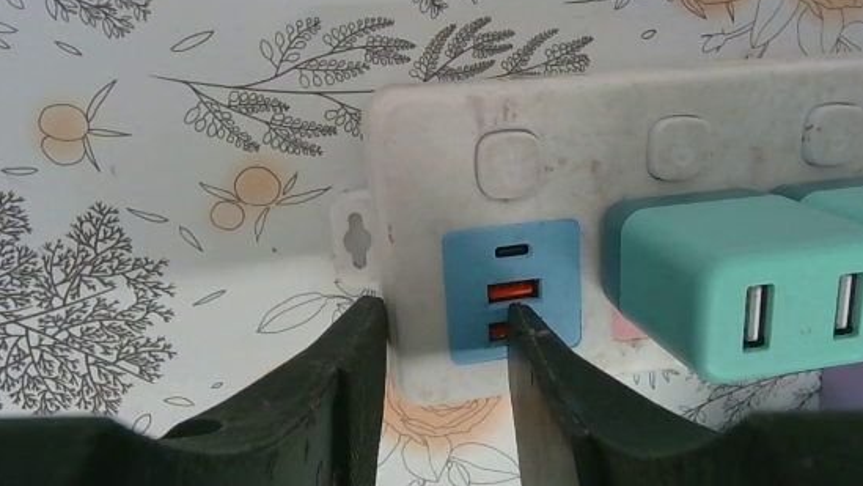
- What advance is still needed to bring the fingertips level with the white power strip? (Unit: inches)
- 1.1 inches
- Tell me whether the white power strip sits left of the fingers.
- no
